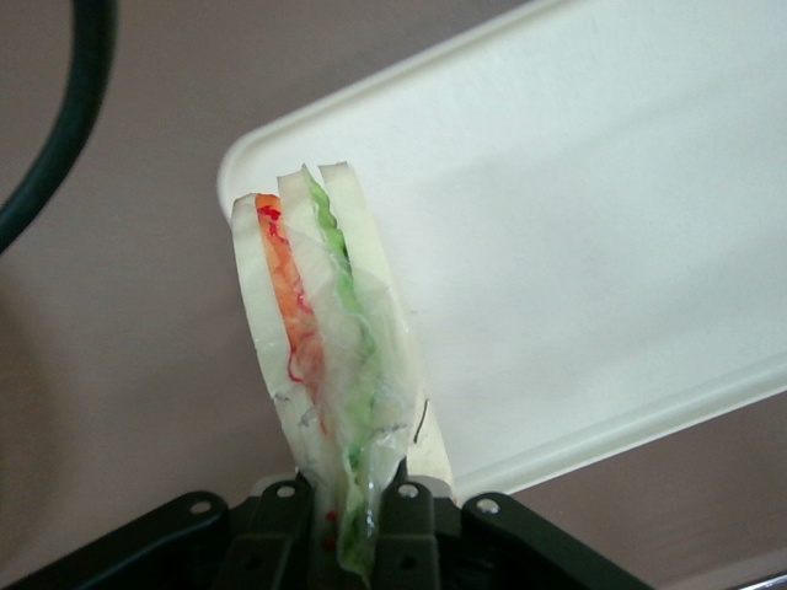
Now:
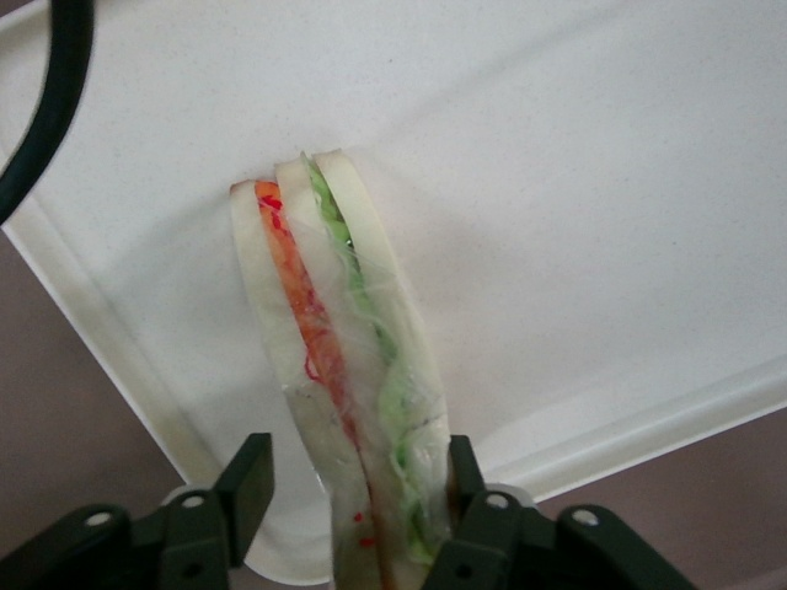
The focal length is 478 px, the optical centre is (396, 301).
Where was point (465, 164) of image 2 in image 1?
[544, 213]
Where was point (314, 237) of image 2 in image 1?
moved
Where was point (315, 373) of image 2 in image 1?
moved
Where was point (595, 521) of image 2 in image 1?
on the gripper
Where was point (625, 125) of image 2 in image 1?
[651, 190]
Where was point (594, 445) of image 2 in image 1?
[638, 420]
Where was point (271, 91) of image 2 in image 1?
[422, 168]
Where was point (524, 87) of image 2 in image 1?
[583, 166]
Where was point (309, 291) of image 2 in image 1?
moved
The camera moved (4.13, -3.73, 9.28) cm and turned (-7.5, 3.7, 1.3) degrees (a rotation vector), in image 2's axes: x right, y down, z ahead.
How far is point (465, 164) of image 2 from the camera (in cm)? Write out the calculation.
In image 1: (544, 213)
Lens distortion: small
Without the rotation = (544, 213) rotated by (7.5, -3.7, -1.3) degrees = (512, 145)
Shift in x = 512 − 465 = 47 px
Pixels from centre = 512 − 396 = 116 px
Depth = (focal length × move right − pixels from centre × move ahead) ÷ shift = (478 × 4.13 − 116 × 9.28) ÷ 47 = (1974.14 − 1076.48) ÷ 47 = 897.66 ÷ 47 = 19.1 cm
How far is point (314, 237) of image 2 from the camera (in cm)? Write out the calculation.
In image 1: it moved, so can't triangulate
Depth ≈ 14.8 cm
